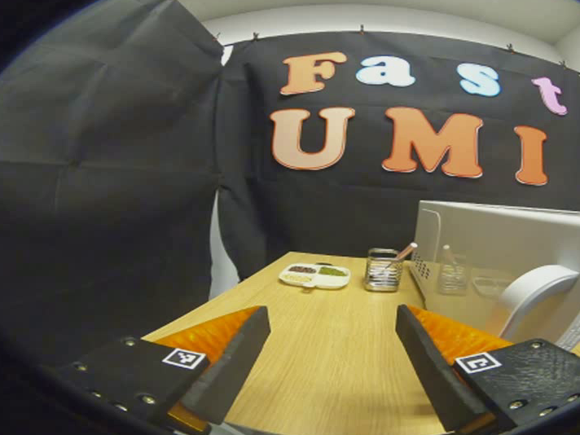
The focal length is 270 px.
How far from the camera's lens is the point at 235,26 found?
3.716 feet

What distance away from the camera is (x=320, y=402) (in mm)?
215

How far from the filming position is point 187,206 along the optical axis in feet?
3.134

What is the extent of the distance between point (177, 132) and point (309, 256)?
0.725 m

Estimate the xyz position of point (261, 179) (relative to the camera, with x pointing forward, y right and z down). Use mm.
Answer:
(1009, -113, -167)

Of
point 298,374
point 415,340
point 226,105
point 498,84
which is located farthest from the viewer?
point 226,105

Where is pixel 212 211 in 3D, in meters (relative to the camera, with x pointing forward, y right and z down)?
(1.102, -0.341, -0.028)

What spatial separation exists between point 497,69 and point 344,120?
0.713 metres

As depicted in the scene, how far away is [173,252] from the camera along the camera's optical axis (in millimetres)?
904

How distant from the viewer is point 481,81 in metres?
0.672

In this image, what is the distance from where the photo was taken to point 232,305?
0.465 m

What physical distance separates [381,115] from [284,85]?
43.4 centimetres

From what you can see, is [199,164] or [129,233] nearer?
[129,233]

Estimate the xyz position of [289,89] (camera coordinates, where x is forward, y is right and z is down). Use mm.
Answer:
(957, -20, -597)

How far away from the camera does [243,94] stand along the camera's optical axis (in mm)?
1057

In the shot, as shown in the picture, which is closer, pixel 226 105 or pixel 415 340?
pixel 415 340

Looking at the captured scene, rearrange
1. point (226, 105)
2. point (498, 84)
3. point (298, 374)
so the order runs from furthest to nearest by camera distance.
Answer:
point (226, 105) → point (498, 84) → point (298, 374)

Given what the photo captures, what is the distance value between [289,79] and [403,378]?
1139 mm

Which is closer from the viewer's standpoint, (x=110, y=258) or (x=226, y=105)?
(x=110, y=258)

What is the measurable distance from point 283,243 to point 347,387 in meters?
0.808

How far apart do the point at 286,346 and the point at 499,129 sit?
101.4cm

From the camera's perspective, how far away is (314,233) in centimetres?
96.3

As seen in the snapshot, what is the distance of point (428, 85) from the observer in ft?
2.468
